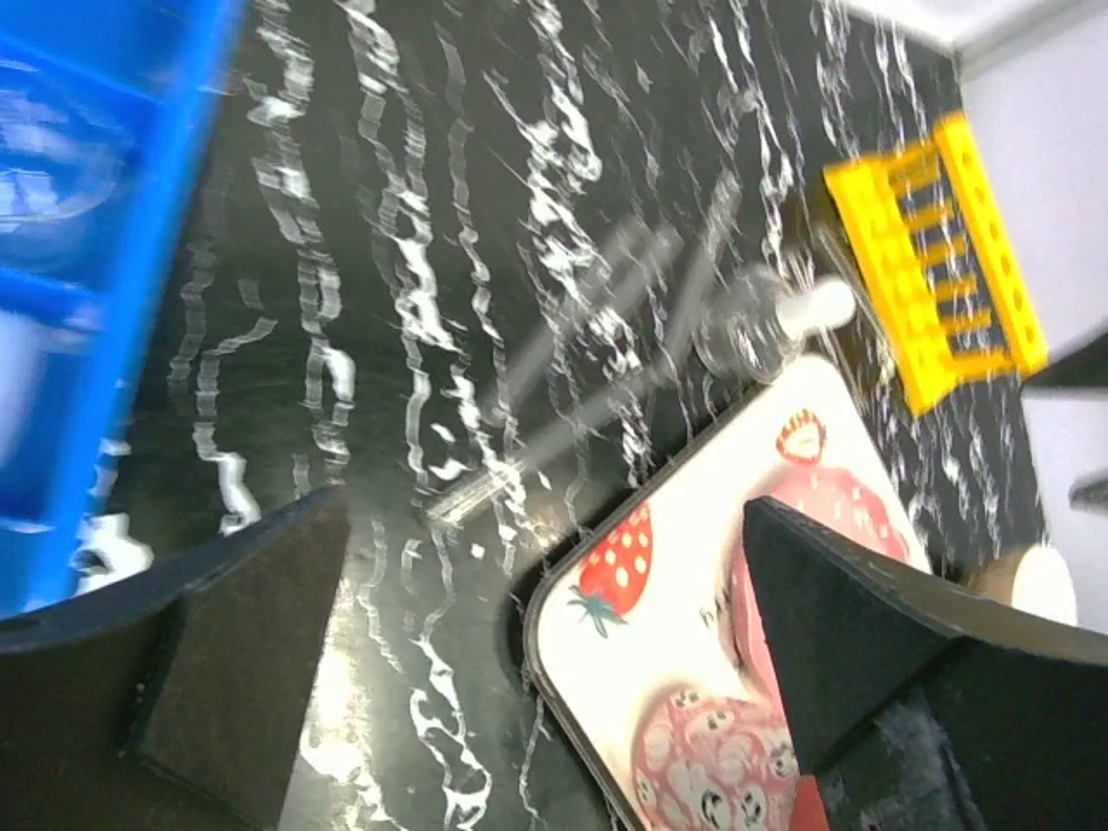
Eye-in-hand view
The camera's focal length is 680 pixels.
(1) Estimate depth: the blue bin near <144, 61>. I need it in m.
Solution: 0.310 m
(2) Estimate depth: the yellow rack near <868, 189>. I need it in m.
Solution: 0.612 m
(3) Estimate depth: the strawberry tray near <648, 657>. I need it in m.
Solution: 0.423 m
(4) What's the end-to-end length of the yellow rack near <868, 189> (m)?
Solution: 0.219 m
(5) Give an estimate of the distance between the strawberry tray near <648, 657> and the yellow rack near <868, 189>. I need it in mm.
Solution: 466 mm
